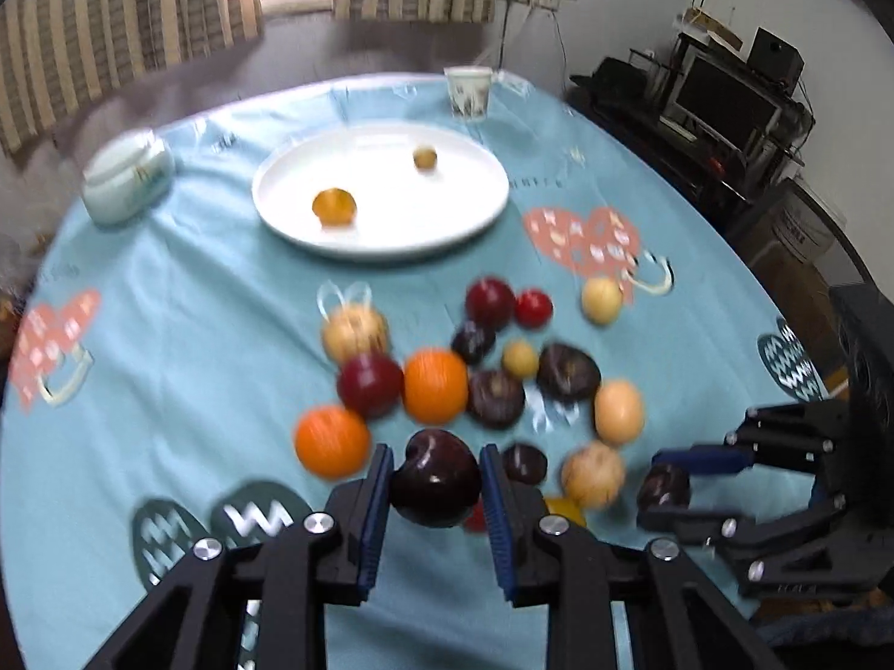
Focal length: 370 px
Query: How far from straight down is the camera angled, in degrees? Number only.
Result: 35
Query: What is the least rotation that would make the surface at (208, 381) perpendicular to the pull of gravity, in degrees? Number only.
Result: 0
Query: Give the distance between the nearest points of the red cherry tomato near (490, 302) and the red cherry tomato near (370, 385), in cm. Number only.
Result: 7
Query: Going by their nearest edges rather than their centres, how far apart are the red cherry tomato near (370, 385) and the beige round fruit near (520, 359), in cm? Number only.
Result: 7
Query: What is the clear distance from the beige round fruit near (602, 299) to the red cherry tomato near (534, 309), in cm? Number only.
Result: 4
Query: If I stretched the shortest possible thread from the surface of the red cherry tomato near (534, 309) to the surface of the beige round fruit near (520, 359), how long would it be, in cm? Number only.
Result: 2
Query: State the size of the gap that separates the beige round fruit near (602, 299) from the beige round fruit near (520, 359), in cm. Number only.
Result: 7
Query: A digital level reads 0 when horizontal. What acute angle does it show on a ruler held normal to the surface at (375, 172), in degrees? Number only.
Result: 89
